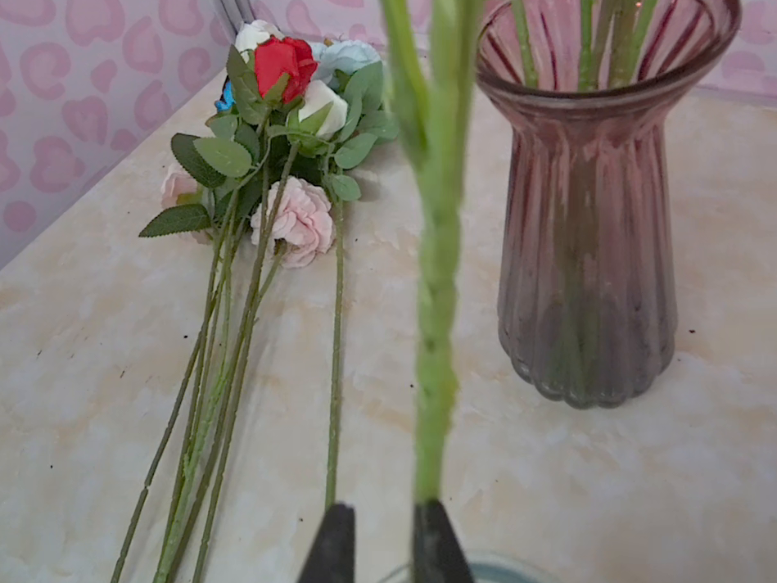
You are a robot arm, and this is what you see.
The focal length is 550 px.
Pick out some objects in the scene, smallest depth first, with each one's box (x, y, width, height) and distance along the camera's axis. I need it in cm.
- pink artificial rose: [251, 178, 84, 90], 44.3 cm
- red artificial rose: [253, 37, 64, 67], 46.3 cm
- white artificial rose: [297, 79, 51, 60], 47.7 cm
- pink artificial rose: [161, 167, 51, 77], 47.8 cm
- blue artificial rose: [314, 39, 67, 47], 53.4 cm

